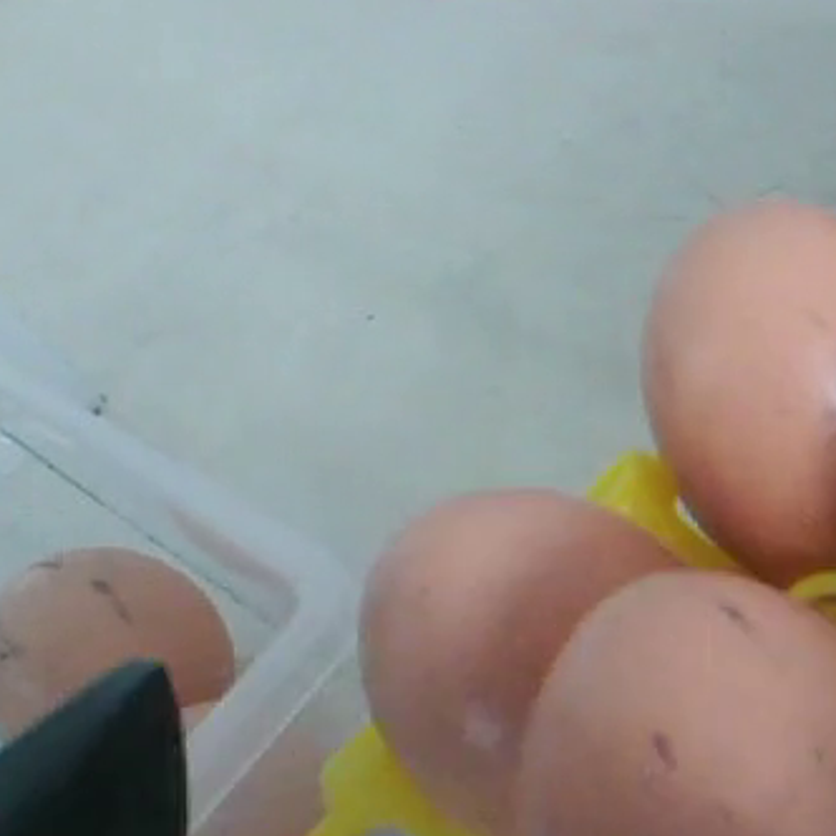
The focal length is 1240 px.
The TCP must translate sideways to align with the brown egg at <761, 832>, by 13 mm to the right.
